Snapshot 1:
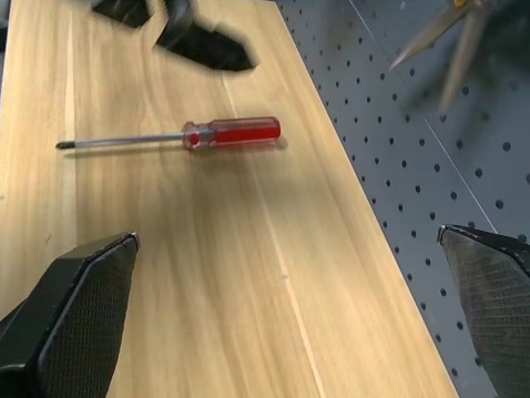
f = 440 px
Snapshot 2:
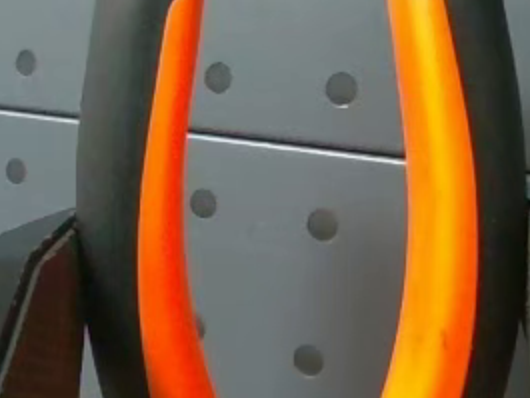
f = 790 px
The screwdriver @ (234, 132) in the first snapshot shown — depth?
0.369 metres
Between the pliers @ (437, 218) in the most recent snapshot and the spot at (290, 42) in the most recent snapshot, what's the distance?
0.069 metres
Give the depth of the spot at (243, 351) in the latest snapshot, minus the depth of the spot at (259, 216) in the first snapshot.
-0.189 metres
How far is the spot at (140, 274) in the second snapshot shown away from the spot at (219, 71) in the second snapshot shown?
0.075 metres
